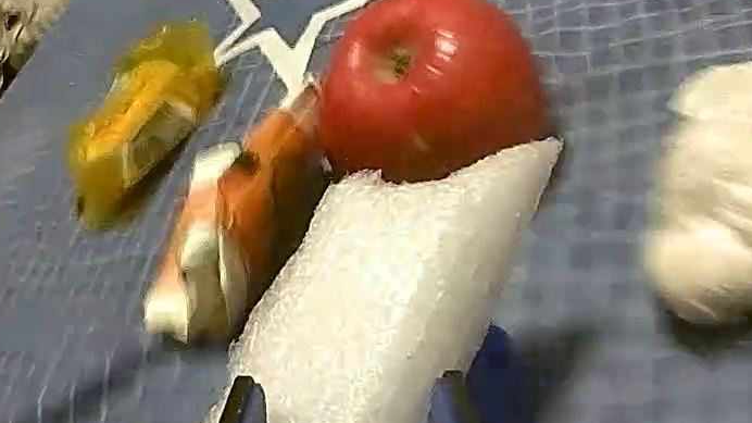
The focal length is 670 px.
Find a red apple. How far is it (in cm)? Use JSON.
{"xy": [429, 82], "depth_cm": 18.2}
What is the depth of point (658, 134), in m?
0.208
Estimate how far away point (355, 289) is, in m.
0.147
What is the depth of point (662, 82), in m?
0.221
